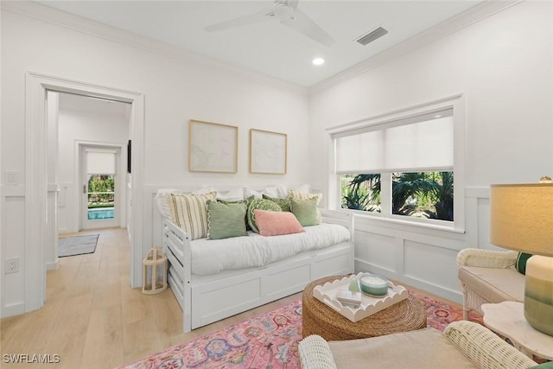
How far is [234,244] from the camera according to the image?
207cm

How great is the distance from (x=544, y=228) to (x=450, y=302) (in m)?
1.78

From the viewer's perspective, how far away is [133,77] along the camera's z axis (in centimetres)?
253

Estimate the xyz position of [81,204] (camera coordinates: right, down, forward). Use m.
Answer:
(-4.37, 0.45, 5.33)

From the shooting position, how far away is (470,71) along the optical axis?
2178 millimetres

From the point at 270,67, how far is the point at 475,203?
277cm

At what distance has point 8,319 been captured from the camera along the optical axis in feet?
6.35

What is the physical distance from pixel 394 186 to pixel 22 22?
4.01m

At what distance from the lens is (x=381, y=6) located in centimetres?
209

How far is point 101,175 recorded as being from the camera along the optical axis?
571 centimetres

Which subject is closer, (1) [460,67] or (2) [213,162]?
(1) [460,67]

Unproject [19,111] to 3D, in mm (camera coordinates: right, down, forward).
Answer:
(-2202, -629, 2037)

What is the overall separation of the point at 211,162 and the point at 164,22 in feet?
4.90

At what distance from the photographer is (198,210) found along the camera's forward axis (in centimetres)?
235

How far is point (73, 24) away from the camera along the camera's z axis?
2.22 meters

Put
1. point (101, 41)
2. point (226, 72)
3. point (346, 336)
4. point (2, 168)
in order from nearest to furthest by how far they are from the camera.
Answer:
1. point (346, 336)
2. point (2, 168)
3. point (101, 41)
4. point (226, 72)

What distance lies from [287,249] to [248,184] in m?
1.29

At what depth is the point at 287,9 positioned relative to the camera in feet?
5.58

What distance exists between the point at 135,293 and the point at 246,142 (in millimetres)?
2154

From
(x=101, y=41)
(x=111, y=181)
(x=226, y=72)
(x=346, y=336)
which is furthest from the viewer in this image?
(x=111, y=181)

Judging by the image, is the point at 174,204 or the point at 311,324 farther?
the point at 174,204

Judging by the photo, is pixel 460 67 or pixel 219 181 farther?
pixel 219 181

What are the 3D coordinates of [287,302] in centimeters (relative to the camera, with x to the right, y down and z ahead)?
(10, 111, 225)
